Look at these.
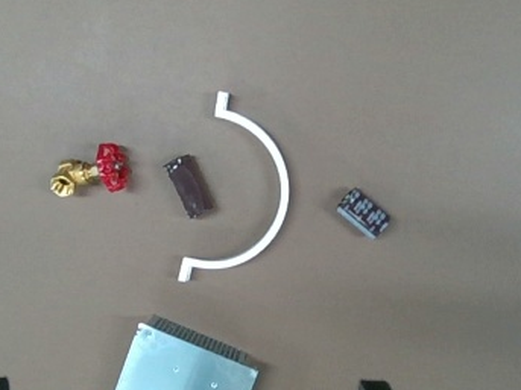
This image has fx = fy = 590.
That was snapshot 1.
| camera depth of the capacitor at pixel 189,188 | 59.4 centimetres |
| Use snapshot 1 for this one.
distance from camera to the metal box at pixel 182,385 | 59.9 centimetres |
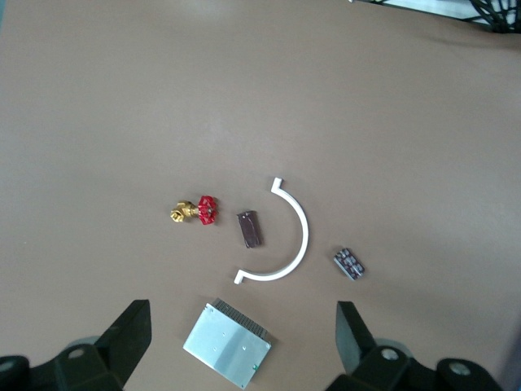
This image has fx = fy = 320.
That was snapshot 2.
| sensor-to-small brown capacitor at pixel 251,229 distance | 54.3 centimetres |
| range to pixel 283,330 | 56.4 centimetres |
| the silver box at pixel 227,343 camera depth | 54.4 centimetres |
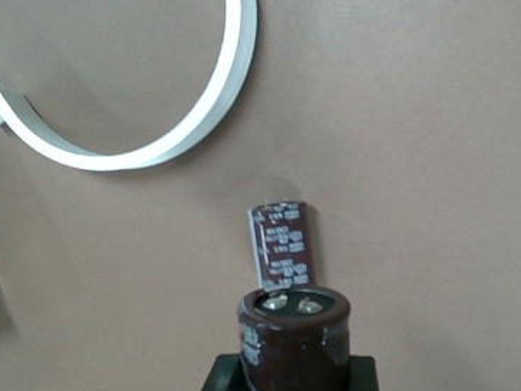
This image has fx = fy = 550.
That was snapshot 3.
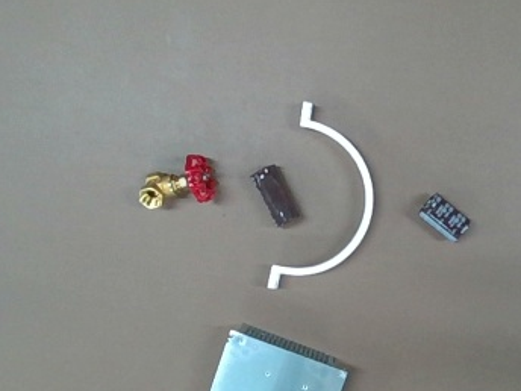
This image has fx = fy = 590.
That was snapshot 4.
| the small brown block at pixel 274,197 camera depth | 61.5 centimetres |
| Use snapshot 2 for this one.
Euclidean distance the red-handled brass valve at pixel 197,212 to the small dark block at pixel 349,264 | 27.3 centimetres |
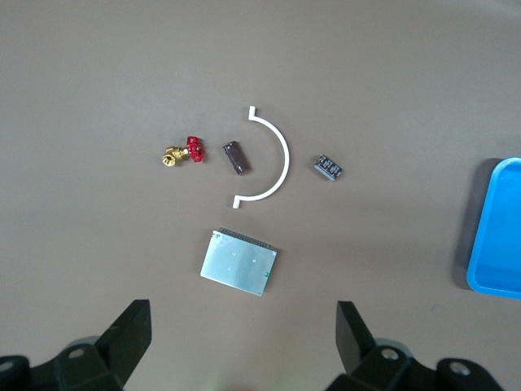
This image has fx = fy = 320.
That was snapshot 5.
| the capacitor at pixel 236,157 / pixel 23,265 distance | 54.0 centimetres |
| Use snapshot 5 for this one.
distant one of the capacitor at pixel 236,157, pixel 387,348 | the capacitor at pixel 236,157 |
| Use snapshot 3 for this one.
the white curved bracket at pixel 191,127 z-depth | 28.6 centimetres |
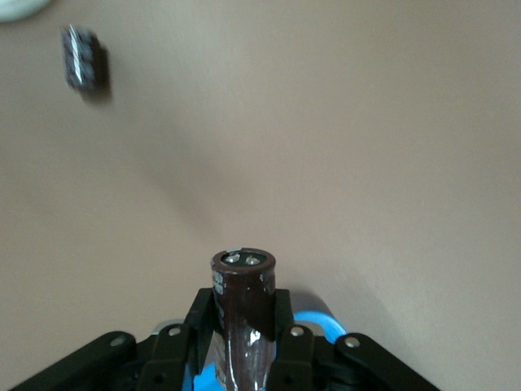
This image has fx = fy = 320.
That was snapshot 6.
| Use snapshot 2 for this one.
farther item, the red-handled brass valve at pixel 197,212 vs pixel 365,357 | the red-handled brass valve at pixel 197,212 |
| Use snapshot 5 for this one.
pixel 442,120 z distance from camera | 59.4 centimetres |
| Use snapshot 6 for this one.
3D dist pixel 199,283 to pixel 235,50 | 22.6 centimetres |
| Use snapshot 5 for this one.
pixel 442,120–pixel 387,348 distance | 60.0 centimetres |
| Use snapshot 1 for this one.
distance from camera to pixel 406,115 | 60.0 centimetres |
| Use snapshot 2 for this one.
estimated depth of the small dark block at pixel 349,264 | 51.1 centimetres |
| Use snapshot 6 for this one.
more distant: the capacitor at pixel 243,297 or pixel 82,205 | pixel 82,205 |
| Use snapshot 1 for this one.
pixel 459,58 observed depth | 59.3 centimetres |
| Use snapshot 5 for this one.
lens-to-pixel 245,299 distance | 67.2 centimetres |
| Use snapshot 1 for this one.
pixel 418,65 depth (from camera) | 59.5 centimetres |
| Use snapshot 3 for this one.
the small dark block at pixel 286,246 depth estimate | 27.2 centimetres |
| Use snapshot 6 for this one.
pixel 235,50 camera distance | 29.4 centimetres |
